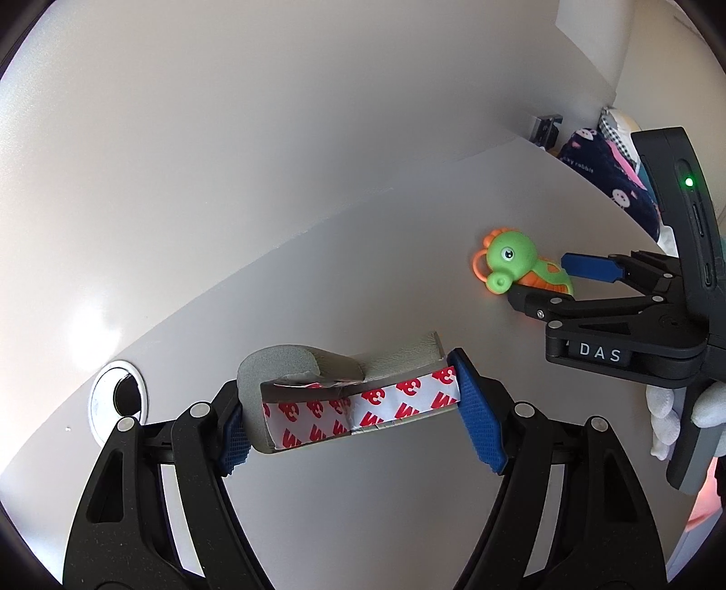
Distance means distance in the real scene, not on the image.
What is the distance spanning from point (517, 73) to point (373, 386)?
377mm

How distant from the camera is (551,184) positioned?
0.278 m

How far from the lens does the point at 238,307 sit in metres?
0.167

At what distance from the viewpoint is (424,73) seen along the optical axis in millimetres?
163

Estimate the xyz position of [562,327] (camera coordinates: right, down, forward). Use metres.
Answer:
(0.092, 0.018, 0.106)

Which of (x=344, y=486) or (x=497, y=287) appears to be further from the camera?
(x=497, y=287)

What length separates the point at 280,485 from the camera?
0.360ft

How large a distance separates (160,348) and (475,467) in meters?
0.201

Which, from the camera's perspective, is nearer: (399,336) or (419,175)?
(399,336)

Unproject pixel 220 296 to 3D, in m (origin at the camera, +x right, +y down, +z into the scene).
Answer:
(-0.096, 0.005, 0.170)

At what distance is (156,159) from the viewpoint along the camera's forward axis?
9.6cm

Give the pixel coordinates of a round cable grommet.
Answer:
(119, 400)

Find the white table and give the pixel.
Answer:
[363,522]

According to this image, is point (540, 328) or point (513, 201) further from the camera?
point (513, 201)

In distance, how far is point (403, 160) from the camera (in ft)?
0.733

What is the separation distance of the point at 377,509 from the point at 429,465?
0.114 ft

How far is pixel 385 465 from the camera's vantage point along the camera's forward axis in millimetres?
119

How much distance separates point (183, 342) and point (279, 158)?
5.07 inches

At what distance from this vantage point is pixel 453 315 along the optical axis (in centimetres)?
16.9
